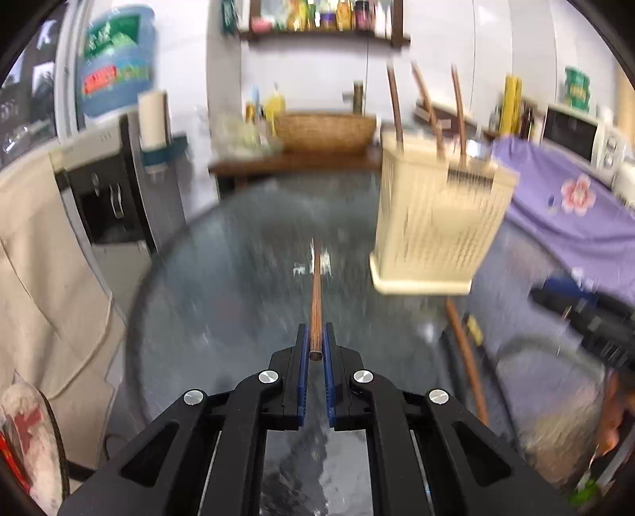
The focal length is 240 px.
> how far away is the surface at (503,379) from the camera in this shot
Roughly is fine.
17 centimetres.
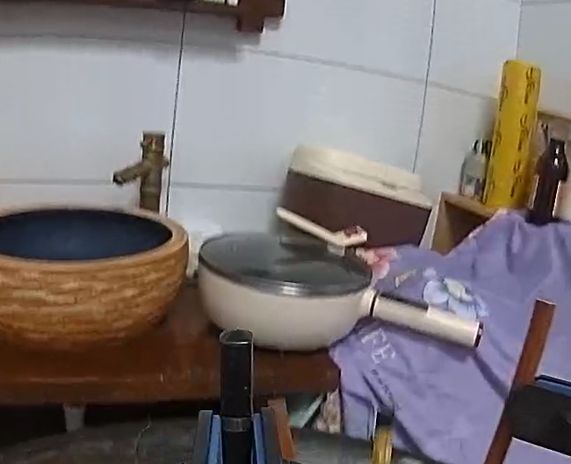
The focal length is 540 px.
> how far away is the surface at (365,96) from the camera in this shot
Roughly is fine.
123 centimetres.
